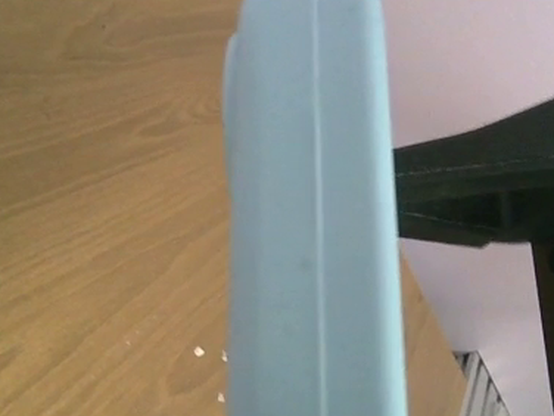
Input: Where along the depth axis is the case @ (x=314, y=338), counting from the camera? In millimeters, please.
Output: Somewhere near 53 mm.
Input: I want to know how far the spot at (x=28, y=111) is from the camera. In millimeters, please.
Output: Somewhere near 323 mm.
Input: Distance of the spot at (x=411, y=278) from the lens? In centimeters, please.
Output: Roughly 64.7 cm.
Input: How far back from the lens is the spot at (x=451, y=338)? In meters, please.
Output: About 0.730 m from the camera.
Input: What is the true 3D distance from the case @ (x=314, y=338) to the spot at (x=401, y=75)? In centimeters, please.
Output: About 62.8 cm, straight-line.
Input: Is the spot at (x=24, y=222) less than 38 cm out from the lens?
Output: Yes.
